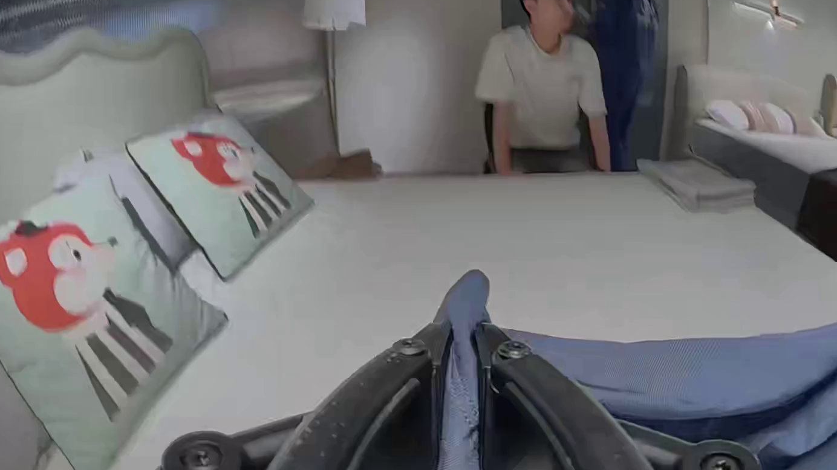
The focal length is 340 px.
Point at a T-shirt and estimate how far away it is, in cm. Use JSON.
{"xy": [548, 86], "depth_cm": 123.6}
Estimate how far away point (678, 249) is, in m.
0.693
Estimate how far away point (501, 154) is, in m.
1.283
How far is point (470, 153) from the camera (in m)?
2.697
